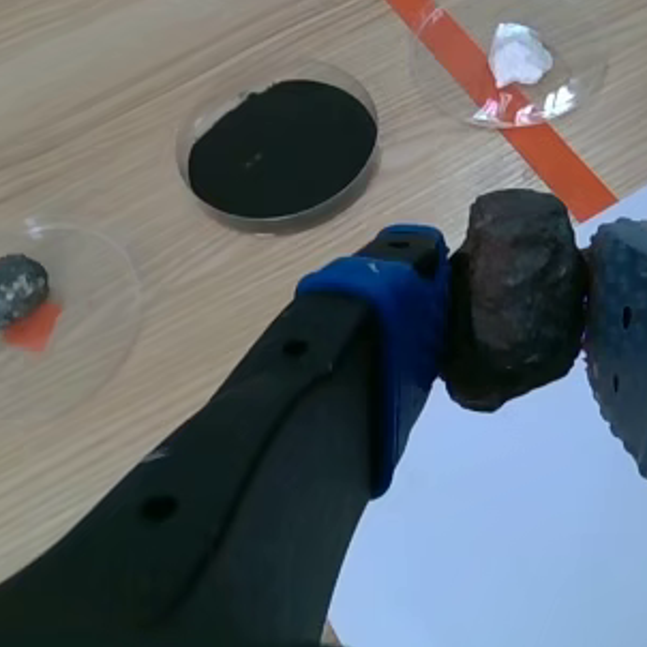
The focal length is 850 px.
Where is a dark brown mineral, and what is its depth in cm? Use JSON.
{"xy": [517, 290], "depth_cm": 13.3}
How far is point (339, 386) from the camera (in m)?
0.10
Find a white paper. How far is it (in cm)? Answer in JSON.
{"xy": [517, 56], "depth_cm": 37.7}
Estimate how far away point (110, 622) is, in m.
0.07
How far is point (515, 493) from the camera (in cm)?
29.3
